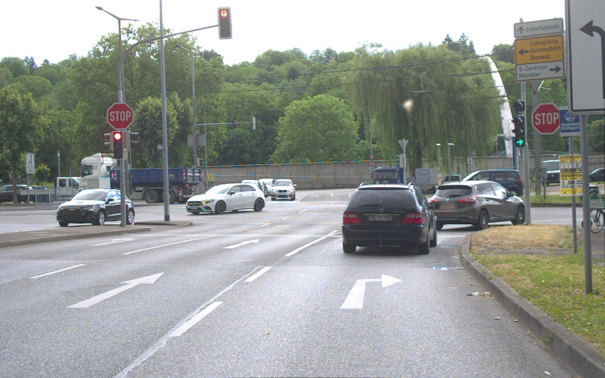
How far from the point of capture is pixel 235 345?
9.74 m

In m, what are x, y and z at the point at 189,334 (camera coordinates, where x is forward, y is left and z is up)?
(10.38, 1.07, -1.42)

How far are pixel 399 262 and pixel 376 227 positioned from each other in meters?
1.66

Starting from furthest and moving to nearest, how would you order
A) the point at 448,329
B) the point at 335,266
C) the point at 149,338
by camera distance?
the point at 335,266, the point at 448,329, the point at 149,338

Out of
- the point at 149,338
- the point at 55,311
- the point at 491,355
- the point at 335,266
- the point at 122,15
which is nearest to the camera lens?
the point at 491,355

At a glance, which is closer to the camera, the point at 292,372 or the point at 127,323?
the point at 292,372

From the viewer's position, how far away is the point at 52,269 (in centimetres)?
1781

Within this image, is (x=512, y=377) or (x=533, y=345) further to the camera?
(x=533, y=345)

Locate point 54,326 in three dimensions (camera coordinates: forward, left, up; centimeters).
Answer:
(1099, 250, -143)

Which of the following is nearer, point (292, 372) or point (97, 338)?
point (292, 372)

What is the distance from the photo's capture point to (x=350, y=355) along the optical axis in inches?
361

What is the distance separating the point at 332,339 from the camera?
32.8 ft

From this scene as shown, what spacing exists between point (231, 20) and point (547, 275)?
71.4 ft

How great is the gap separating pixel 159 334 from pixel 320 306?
2.81m

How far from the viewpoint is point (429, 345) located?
9.66 metres

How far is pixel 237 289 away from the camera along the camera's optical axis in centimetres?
1472

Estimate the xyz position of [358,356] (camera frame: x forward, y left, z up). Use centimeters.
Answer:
(918, -50, -144)

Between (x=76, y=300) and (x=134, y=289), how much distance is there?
145cm

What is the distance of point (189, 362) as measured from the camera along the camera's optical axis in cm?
881

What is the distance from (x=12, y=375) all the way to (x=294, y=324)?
3.46m

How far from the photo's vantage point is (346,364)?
28.6 feet

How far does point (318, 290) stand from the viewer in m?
14.5

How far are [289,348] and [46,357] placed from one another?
2089mm
